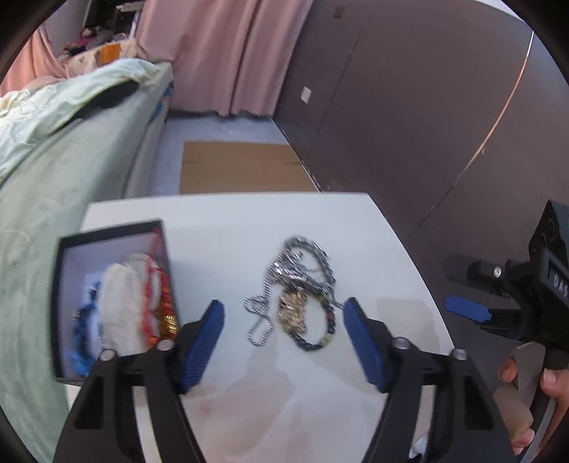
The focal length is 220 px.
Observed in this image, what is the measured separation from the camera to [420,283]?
27.5 cm

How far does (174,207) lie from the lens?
0.794 ft

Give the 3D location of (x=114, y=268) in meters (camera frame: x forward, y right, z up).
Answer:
(0.134, -0.135, -0.019)

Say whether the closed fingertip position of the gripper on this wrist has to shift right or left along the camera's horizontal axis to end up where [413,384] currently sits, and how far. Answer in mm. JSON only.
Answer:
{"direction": "right", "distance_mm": 41}

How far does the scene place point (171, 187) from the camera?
87.5 centimetres

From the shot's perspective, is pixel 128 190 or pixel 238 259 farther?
pixel 128 190

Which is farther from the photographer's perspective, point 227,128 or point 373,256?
point 227,128

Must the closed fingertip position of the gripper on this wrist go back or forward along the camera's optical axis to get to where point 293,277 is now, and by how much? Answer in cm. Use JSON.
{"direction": "forward", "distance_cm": 9.3}

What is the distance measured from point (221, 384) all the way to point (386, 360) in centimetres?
14.0

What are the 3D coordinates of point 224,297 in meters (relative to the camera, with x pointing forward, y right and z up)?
(0.197, -0.056, -0.050)

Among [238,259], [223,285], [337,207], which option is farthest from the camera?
[337,207]

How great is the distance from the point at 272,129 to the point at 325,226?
4.818 feet

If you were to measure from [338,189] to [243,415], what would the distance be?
987 millimetres

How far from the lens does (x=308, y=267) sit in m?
0.24

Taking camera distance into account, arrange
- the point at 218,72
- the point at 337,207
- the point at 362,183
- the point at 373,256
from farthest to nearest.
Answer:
the point at 218,72 → the point at 362,183 → the point at 337,207 → the point at 373,256

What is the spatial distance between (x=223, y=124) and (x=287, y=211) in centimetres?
142.2

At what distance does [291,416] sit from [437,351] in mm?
209

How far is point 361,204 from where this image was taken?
35.1cm

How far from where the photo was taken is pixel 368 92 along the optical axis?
0.70m

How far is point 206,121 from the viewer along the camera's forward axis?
1336 millimetres

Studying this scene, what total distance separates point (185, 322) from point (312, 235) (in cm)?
18.2

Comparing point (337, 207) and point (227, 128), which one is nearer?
point (337, 207)

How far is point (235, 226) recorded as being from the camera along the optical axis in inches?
9.86

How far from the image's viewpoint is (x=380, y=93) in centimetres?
65.0

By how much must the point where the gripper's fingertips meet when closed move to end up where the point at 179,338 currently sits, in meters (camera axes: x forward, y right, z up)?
(-0.054, -0.043, -0.004)

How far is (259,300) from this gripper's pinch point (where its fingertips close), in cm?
8.1

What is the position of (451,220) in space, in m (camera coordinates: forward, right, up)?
(0.506, 0.491, 0.069)
